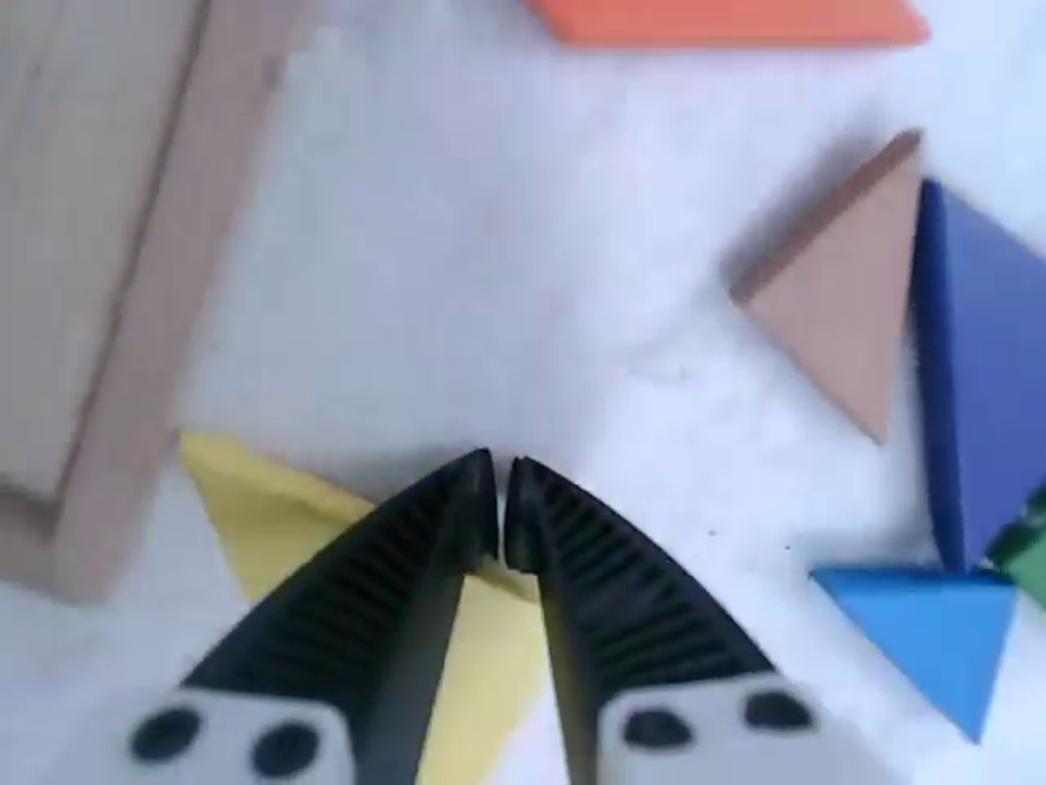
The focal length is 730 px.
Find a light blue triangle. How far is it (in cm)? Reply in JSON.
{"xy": [924, 614], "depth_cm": 12.1}
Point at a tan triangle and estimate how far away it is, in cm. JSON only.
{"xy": [842, 287], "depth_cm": 10.7}
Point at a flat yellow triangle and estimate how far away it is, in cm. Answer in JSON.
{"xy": [270, 512], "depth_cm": 11.8}
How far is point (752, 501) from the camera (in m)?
0.12
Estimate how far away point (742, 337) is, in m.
0.12
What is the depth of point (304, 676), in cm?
8.4
